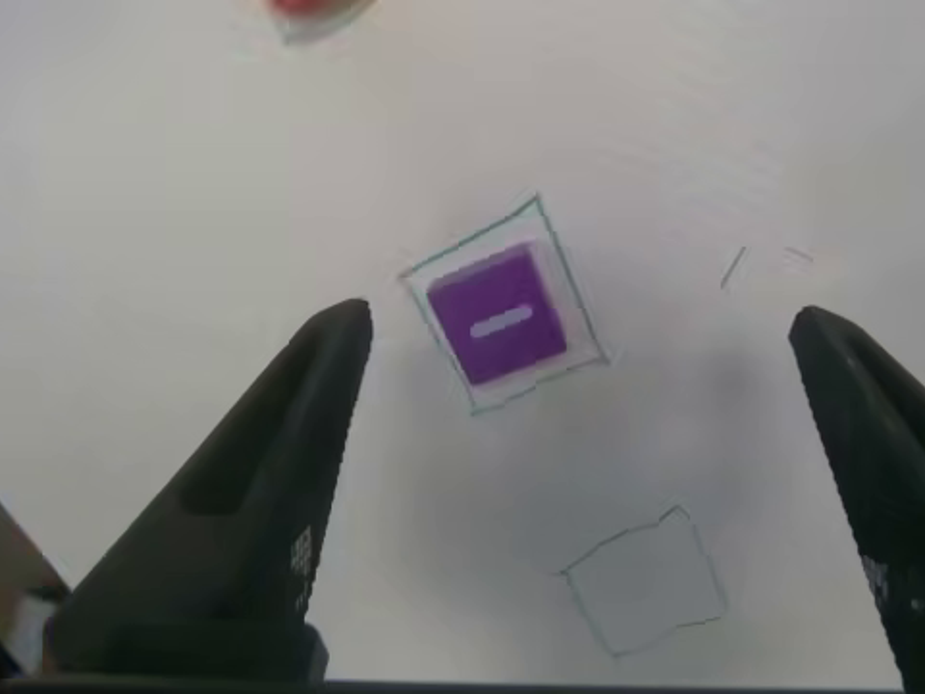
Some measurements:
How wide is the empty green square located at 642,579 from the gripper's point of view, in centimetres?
4.9 cm

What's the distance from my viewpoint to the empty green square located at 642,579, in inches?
8.6 in

